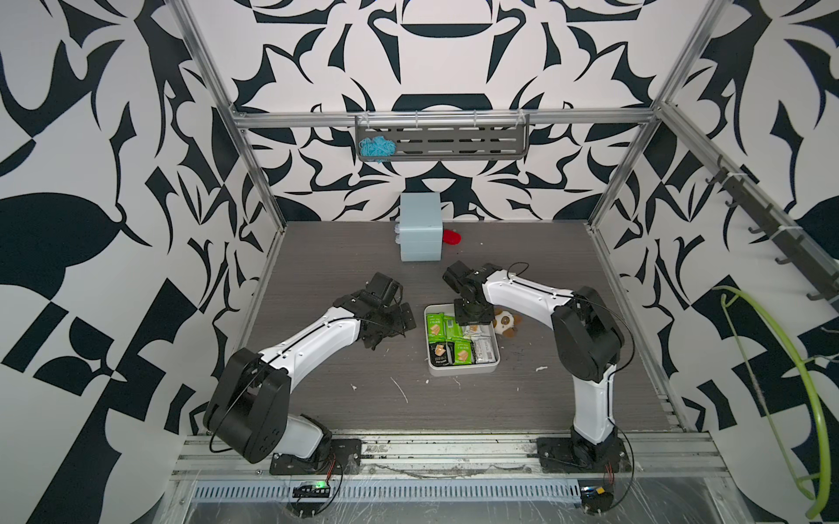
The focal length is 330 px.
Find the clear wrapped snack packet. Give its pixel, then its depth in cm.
(483, 346), 89.0 cm
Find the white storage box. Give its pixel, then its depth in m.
(430, 308), 0.951 m
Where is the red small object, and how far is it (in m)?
(453, 238), 1.170 m
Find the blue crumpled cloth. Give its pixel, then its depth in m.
(378, 146), 0.921 m
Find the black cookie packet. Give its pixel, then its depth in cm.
(442, 354), 87.6 cm
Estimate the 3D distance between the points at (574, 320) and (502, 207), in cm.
75.4
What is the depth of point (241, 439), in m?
0.43
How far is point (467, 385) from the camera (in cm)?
85.9
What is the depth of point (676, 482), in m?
0.74
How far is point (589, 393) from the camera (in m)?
0.57
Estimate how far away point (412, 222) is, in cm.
99.9
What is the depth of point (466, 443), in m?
0.78
